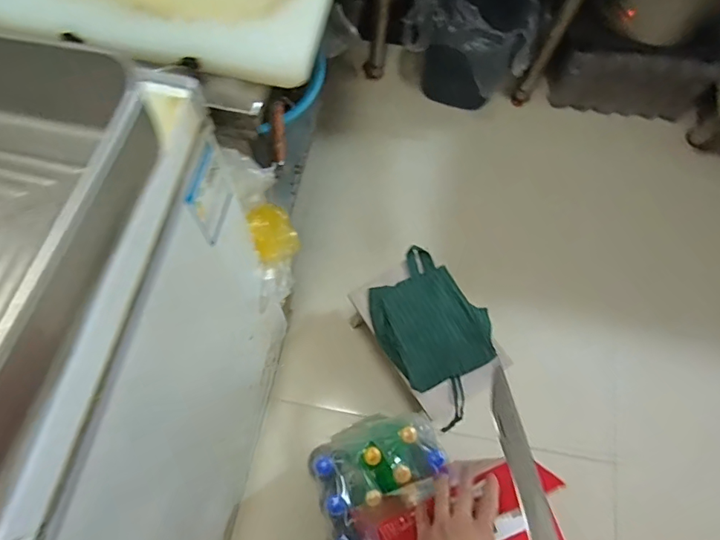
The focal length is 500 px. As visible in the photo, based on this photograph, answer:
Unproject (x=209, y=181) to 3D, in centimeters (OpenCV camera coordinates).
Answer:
(-14.4, -8.5, 47.6)

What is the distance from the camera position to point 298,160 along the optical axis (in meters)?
1.14

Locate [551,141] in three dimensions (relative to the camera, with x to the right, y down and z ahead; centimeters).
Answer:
(55.0, -36.9, 141.0)

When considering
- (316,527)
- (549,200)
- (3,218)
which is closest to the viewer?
(3,218)

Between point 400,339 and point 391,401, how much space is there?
34.3 centimetres

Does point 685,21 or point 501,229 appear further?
point 501,229

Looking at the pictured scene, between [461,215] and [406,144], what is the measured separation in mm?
266

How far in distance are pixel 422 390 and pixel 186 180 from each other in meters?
0.66

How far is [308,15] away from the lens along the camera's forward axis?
18.53 inches

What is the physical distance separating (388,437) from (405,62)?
3.546ft

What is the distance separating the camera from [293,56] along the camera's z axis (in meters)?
0.46

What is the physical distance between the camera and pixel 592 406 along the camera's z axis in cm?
149.8

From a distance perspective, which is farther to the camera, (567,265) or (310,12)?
(567,265)

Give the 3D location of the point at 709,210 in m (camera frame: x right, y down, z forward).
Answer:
(0.916, -0.156, 1.296)

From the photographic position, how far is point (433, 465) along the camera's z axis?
0.87m

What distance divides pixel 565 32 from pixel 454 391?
0.91m

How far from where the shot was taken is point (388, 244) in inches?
55.89

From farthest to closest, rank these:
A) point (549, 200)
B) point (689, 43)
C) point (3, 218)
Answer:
1. point (549, 200)
2. point (689, 43)
3. point (3, 218)

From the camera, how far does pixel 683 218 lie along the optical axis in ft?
4.33

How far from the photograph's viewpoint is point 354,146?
138.9 cm

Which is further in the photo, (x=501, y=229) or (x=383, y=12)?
(x=501, y=229)

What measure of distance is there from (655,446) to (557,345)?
37.5 cm

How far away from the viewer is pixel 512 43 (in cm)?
113.2
